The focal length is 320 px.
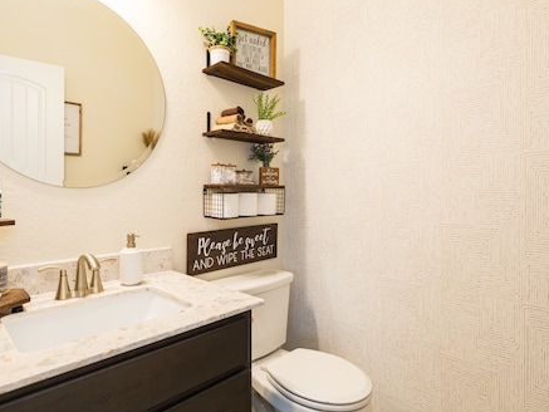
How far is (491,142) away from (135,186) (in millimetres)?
1418

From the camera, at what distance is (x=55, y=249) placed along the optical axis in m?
1.06

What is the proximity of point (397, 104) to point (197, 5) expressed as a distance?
3.47 ft

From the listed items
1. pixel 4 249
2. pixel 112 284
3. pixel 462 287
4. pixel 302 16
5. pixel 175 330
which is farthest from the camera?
pixel 302 16

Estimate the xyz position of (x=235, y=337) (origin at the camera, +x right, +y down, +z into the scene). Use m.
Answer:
(-0.13, 0.40, 0.98)

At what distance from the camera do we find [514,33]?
1.25 metres

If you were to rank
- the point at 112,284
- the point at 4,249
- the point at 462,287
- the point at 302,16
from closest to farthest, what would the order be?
the point at 4,249 < the point at 112,284 < the point at 462,287 < the point at 302,16

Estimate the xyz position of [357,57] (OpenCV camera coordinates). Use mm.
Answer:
(407, -754, 1640)

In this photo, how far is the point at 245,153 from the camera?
176cm

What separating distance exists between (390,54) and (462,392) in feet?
4.86

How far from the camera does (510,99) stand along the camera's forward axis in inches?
50.1

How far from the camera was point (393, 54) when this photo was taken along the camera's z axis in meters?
1.53

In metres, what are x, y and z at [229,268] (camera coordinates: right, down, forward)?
(-0.24, 0.32, 1.65)

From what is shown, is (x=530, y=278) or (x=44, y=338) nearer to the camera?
(x=44, y=338)

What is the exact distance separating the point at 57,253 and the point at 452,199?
155 cm

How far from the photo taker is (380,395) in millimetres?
1633

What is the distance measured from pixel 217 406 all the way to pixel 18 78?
1.22 metres

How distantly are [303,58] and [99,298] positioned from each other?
1620mm

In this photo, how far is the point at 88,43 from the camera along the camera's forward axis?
111cm

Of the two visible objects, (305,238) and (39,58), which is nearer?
(39,58)

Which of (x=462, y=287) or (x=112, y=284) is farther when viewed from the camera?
(x=462, y=287)

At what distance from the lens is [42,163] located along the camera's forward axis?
1023mm

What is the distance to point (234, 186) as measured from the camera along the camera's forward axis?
5.00 feet
